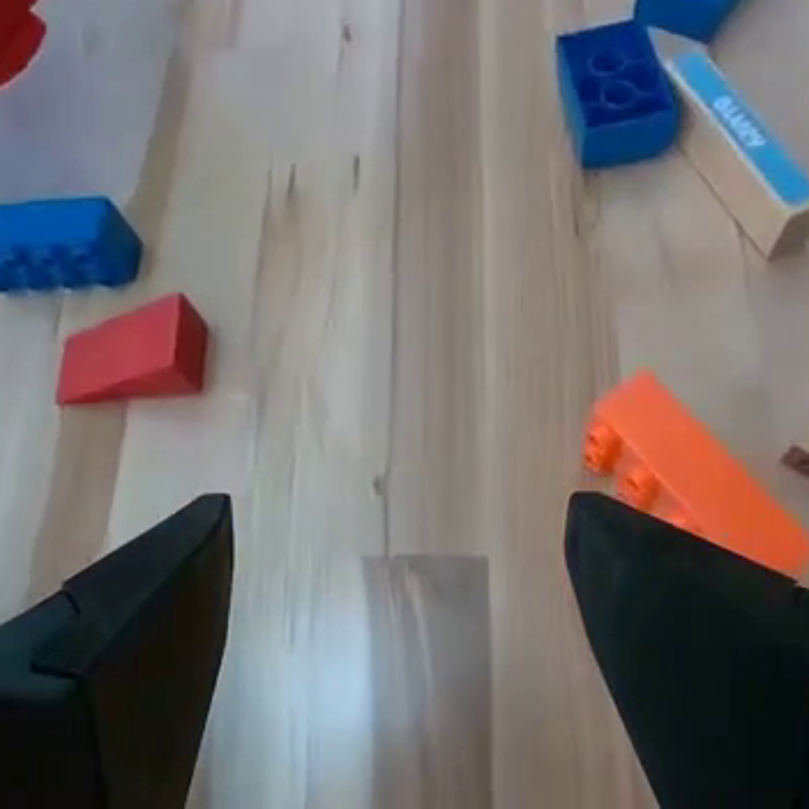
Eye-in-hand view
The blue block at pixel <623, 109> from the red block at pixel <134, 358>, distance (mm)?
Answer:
About 194 mm apart.
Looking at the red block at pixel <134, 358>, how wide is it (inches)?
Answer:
1.2 in, roughly.
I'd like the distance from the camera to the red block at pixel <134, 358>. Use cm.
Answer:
About 26.7 cm.
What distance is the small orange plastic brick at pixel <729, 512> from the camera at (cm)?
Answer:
Roughly 19.4 cm from the viewpoint.
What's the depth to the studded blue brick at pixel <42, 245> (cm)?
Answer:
The depth is 28.2 cm.
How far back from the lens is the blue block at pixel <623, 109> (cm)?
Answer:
About 26.2 cm.
